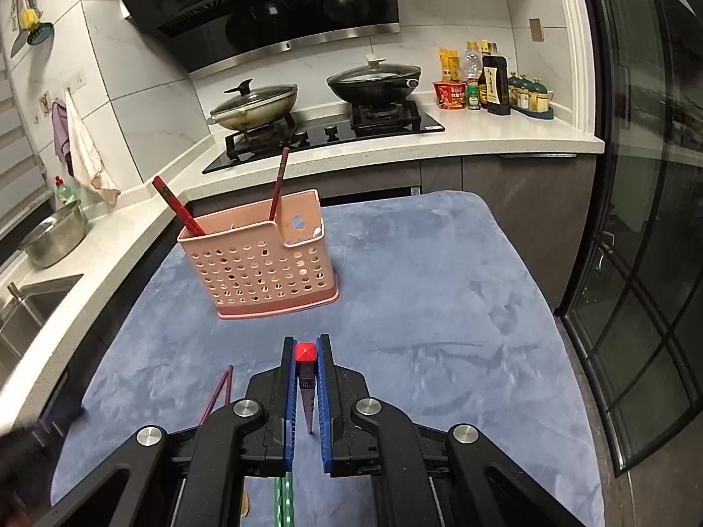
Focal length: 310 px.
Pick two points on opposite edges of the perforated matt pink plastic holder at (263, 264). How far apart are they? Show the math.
Physical size ≈ 15.9 cm
Opposite edges: (245, 205), (270, 315)
Size in the image = √((270 - 245)² + (315 - 205)²) = 113 px
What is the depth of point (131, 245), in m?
0.642
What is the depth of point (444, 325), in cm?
35.8
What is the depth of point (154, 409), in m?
0.356
